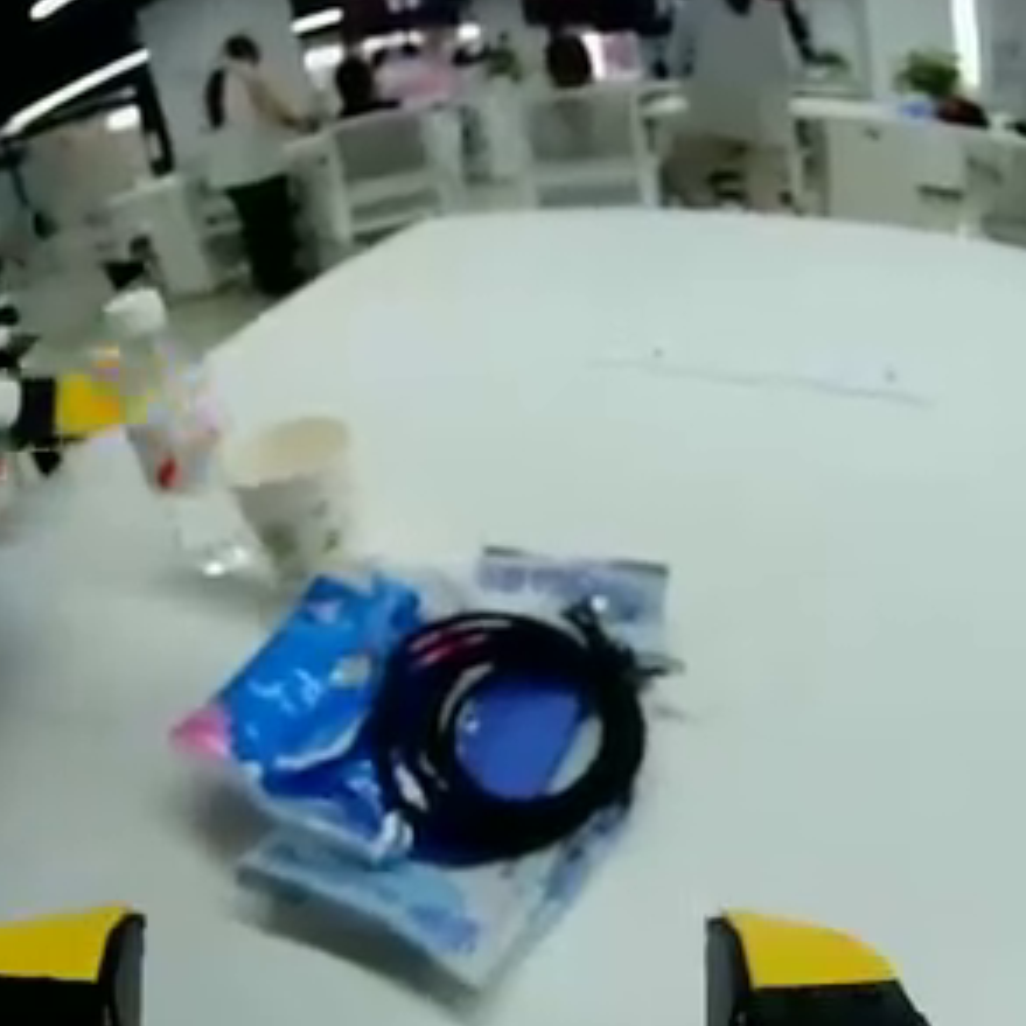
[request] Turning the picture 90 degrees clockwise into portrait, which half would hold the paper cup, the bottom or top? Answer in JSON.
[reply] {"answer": "top"}
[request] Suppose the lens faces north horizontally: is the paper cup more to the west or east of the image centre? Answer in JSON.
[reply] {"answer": "west"}
